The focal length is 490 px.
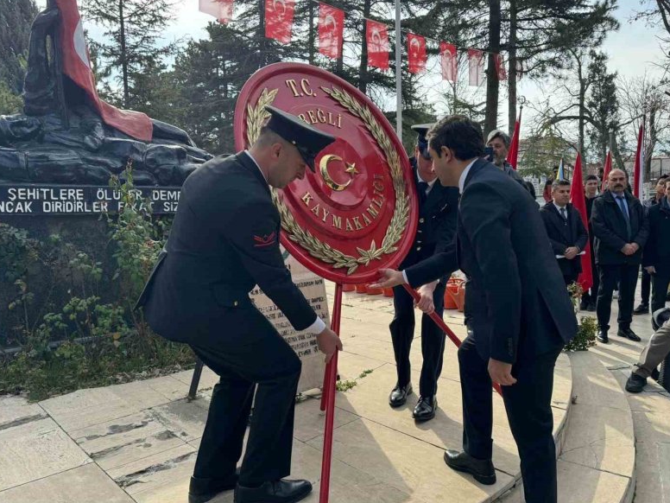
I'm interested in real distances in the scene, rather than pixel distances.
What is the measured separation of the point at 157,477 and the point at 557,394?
2738mm

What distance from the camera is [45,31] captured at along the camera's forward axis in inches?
231

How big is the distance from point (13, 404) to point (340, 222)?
3062mm

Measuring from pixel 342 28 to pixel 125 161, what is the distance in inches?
274

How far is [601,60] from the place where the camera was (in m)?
20.4

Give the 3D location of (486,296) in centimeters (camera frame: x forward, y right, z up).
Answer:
(191, 59, -18)

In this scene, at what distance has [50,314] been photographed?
15.8 ft

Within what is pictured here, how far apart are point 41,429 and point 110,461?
2.70ft

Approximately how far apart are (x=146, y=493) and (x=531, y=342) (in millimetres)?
1962

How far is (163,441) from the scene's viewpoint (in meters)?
3.05

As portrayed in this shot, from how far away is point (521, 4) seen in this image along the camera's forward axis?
13608 mm

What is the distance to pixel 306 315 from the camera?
2.05 m

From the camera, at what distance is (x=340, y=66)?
64.7ft

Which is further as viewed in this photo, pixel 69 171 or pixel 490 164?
pixel 69 171

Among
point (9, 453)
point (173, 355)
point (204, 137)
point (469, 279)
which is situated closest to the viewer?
point (469, 279)

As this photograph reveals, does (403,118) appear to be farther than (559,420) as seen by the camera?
Yes

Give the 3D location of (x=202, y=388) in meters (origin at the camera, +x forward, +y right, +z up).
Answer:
(3.94, -1.05, -1.09)

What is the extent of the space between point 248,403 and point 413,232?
1279 mm

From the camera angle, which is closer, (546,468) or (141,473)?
(546,468)

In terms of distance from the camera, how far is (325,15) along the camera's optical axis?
10.8 metres

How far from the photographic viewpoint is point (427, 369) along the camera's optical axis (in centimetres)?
320

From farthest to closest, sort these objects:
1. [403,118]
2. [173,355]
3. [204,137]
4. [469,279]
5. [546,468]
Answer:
[204,137]
[403,118]
[173,355]
[469,279]
[546,468]

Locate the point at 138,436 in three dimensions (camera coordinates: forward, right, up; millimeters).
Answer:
(3129, -1230, -1156)
